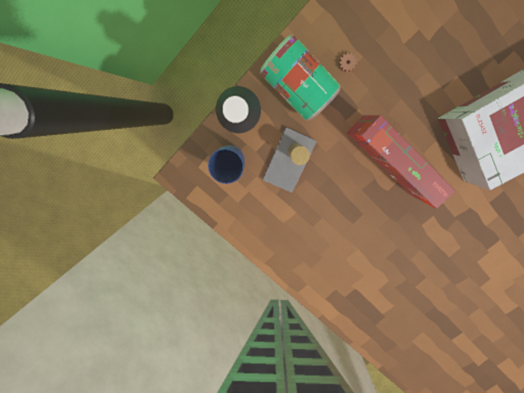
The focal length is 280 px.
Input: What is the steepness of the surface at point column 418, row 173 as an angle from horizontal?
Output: 0°.
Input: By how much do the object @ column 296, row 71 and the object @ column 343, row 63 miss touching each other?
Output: 33 millimeters.
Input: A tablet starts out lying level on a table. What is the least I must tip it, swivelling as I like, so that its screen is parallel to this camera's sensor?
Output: 16°.
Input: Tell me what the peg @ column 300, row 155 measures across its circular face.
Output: 30 millimeters.
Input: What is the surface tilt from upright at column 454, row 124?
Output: 0°.
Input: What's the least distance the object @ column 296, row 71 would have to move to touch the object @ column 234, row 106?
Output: 30 millimeters.
